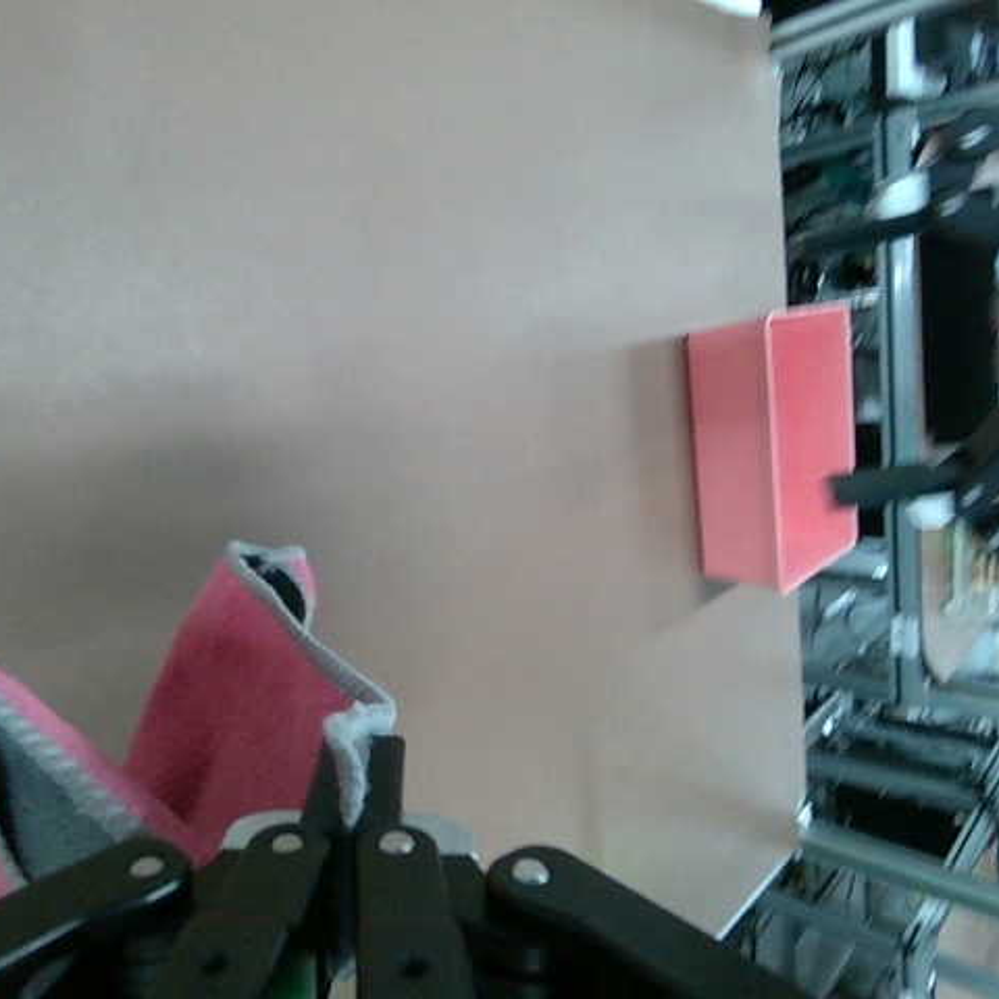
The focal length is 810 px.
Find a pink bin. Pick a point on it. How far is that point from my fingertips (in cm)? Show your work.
Where the fingertips would meet: at (361, 813), depth ≈ 16.4 cm
Pink bin: at (769, 379), depth ≈ 87.2 cm
Forward = object depth − fingertip depth = 87.2 − 16.4 = 70.8 cm
Right of the fingertips ≈ 39.7 cm
Down from the fingertips ≈ -20.2 cm
Total distance = √(forward² + right² + down²) = √(70.8² + 39.7² + (-20.2)²) = 83.6 cm
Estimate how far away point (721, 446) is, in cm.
94.0
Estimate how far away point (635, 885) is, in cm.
90.6
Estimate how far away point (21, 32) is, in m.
0.45
